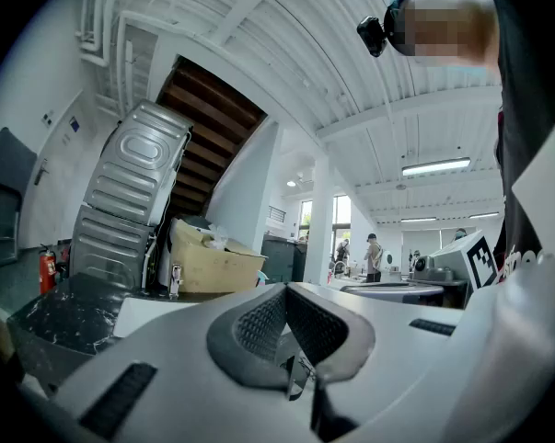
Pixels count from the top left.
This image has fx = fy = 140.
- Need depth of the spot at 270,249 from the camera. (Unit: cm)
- 153.5 centimeters
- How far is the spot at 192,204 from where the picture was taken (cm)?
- 241.1 centimeters
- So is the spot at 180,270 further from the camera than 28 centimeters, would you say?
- yes
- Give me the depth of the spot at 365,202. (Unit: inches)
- 157.0 inches
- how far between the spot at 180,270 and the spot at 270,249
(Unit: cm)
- 99.2 centimeters
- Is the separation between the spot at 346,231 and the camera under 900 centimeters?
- yes
